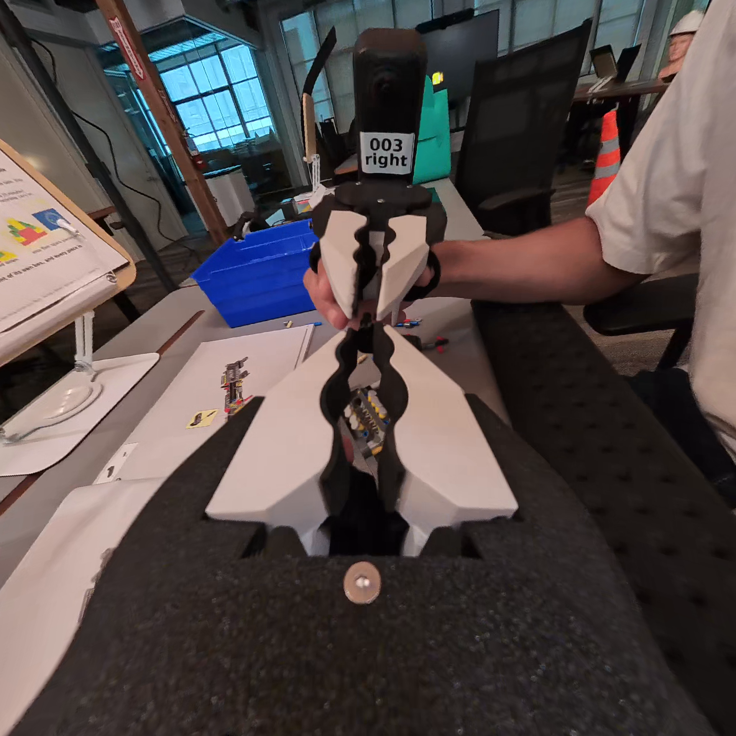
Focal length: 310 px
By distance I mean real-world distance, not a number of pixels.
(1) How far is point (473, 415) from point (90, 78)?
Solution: I get 6632 mm.
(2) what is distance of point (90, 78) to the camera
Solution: Roughly 4062 mm from the viewpoint.
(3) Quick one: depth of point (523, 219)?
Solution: I'd estimate 968 mm.
